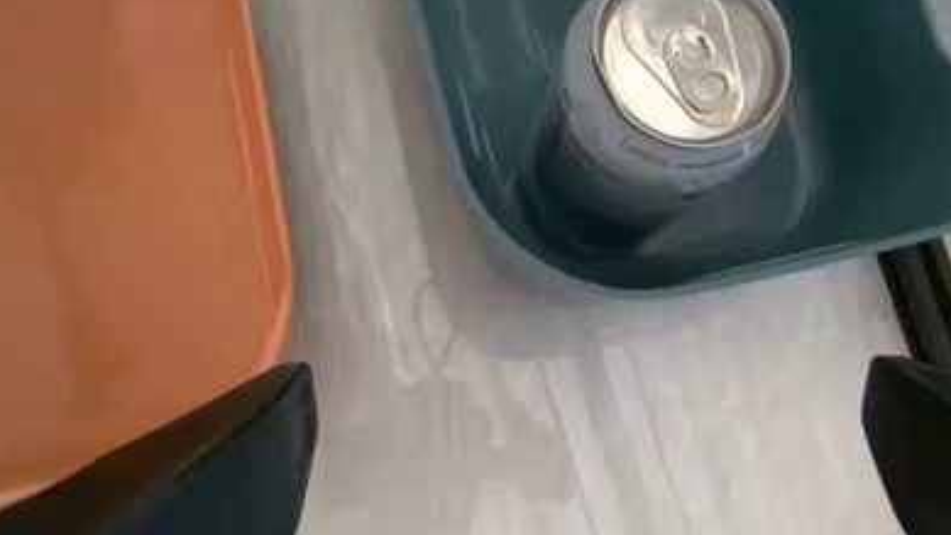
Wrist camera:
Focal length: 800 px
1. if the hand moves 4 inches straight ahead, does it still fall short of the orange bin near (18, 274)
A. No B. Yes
B. Yes
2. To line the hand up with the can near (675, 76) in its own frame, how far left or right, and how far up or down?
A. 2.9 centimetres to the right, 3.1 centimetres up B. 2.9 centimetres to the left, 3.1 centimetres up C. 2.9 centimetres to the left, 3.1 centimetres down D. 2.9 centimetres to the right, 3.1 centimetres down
A. 2.9 centimetres to the right, 3.1 centimetres up
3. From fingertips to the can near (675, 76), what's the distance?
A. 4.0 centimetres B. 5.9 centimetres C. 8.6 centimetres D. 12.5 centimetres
D. 12.5 centimetres
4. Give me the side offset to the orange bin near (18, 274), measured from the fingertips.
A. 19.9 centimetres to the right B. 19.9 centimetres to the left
B. 19.9 centimetres to the left
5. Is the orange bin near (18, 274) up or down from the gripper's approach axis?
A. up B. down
B. down
